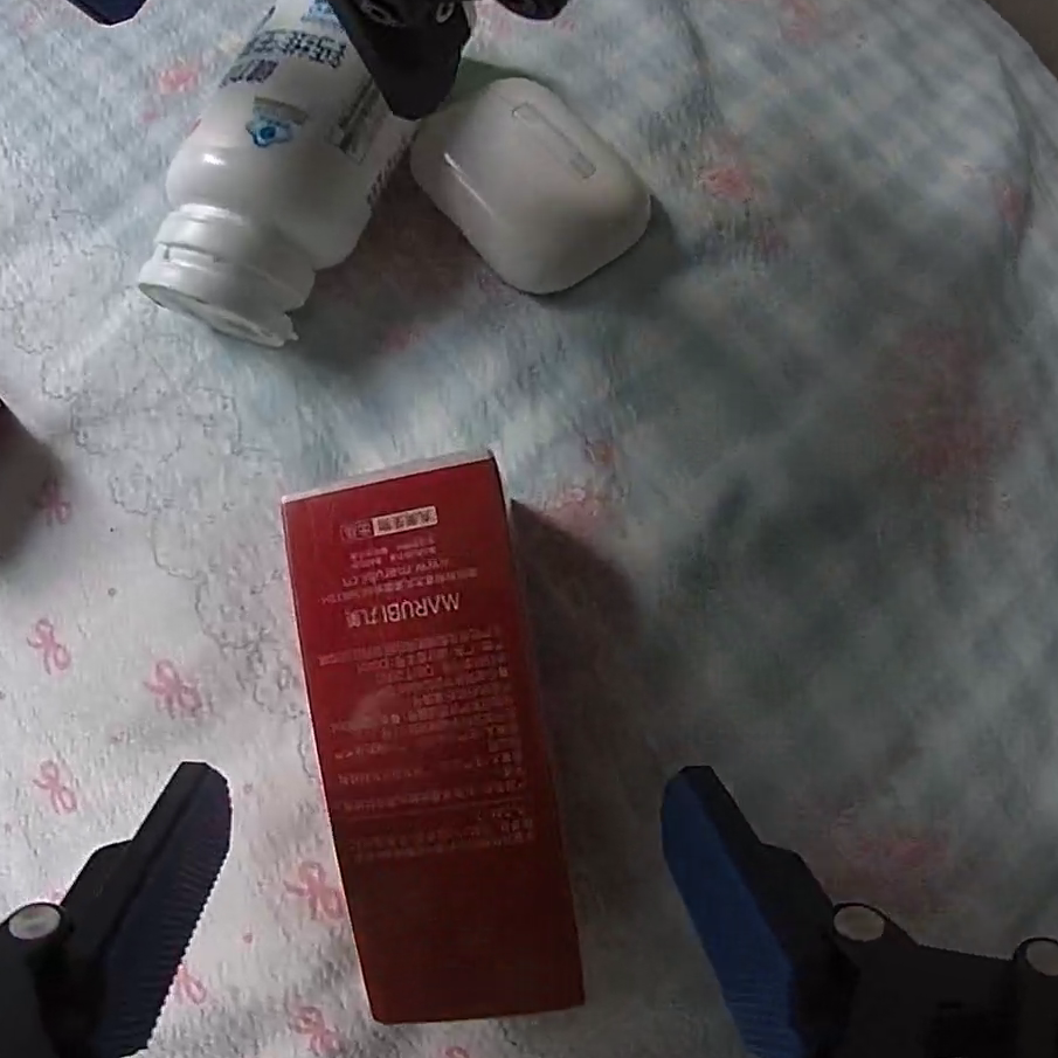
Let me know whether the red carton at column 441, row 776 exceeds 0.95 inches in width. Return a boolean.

true

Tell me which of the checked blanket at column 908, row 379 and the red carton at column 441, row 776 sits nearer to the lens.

the red carton

